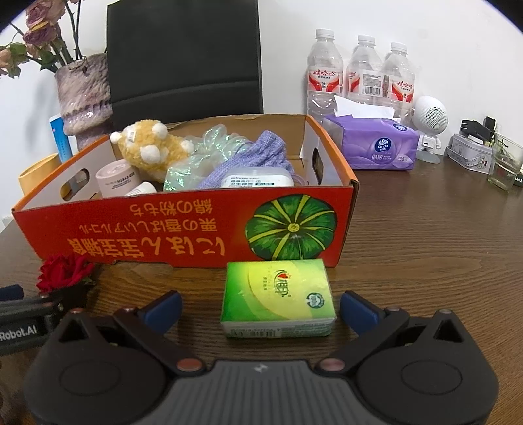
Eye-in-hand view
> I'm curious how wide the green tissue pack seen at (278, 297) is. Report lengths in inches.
2.6 inches.
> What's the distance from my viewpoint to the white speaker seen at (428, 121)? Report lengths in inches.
13.5 inches.
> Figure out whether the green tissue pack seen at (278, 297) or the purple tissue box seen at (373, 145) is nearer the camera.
The green tissue pack.
